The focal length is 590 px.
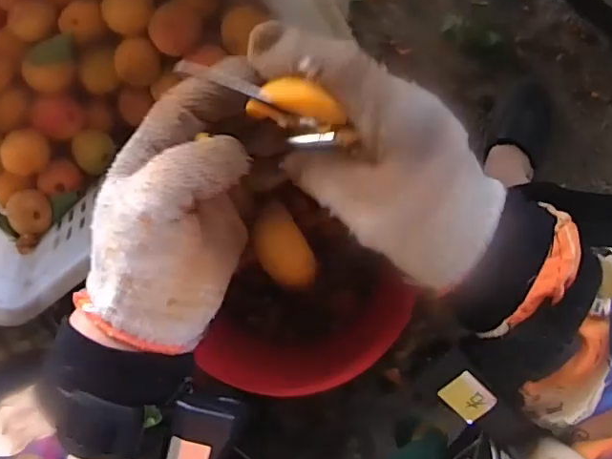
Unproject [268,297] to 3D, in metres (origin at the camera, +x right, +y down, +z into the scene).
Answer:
(-0.044, 0.086, 0.738)

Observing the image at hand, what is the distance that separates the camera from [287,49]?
0.844 ft

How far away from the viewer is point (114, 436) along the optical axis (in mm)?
271

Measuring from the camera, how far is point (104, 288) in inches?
10.32

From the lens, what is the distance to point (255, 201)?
1.089ft

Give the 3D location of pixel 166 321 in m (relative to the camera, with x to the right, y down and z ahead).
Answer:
(-0.064, 0.046, 0.274)

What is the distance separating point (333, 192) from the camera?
0.268 metres

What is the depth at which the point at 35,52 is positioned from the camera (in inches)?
18.89

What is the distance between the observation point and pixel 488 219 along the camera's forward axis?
0.271 m

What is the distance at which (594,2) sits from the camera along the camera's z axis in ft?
2.462

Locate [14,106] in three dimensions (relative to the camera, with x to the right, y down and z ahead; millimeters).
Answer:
(-279, -113, 503)

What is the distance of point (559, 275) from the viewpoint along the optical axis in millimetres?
266

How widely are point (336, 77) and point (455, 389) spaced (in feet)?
0.593
